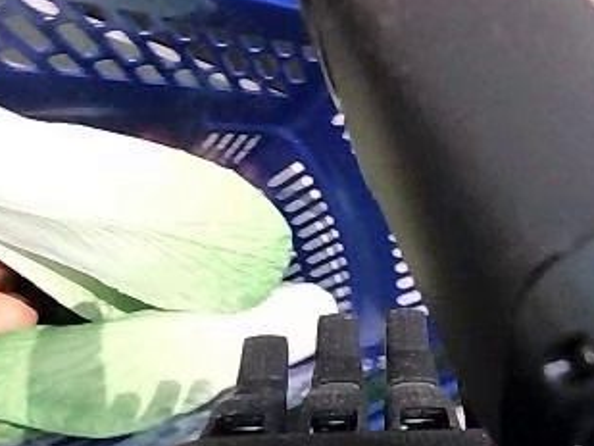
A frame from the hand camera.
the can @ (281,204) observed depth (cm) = no can in this image
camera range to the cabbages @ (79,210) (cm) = 39.4
